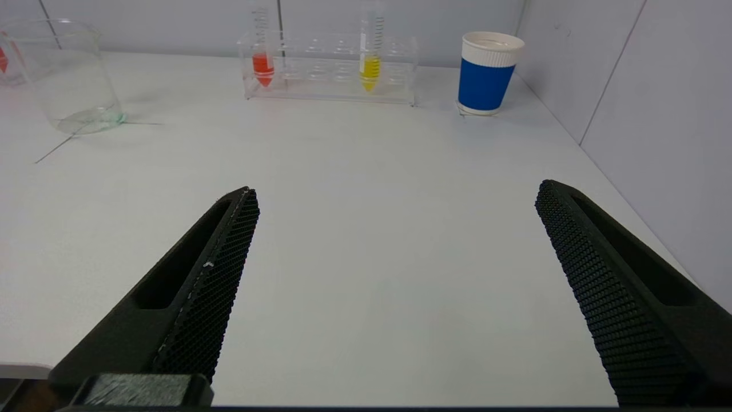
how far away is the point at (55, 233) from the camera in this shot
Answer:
I'd say 29.8 cm.
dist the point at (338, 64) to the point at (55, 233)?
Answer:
About 40.1 cm, straight-line.
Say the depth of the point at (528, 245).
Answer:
It's about 31.1 cm away.
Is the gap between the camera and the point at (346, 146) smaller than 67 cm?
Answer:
Yes.
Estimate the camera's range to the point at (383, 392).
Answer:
21.1 cm or so.
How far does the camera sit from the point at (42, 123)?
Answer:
43.7 cm from the camera.
